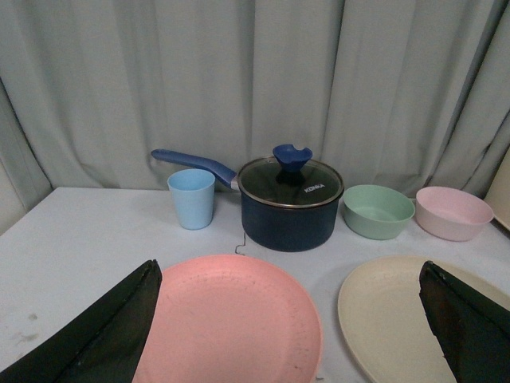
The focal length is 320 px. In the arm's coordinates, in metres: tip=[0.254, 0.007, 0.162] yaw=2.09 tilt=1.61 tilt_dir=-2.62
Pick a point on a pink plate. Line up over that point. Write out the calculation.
Pink plate: at (227, 320)
Where the gripper would land: below the picture
Offset right in the picture ~ -0.032 m
Offset up in the picture ~ 0.191 m
Picture right, in the arm's axes = (cos(yaw), sin(yaw)) = (cos(2.09), sin(2.09)) = (-0.496, 0.868)
Picture up, in the arm's axes = (-sin(yaw), cos(yaw)) = (-0.868, -0.496)
Move = offset right * picture right + offset up * picture up = -0.032 * (-0.496, 0.868) + 0.191 * (-0.868, -0.496) = (-0.150, -0.123) m
Target = tip + move = (0.254, 0.007) + (-0.150, -0.123) = (0.104, -0.116) m
Distance to move = sqrt((-0.150)**2 + (-0.123)**2) = 0.194 m
Already lined up (within 0.02 m)? 0.194 >= 0.02, so no
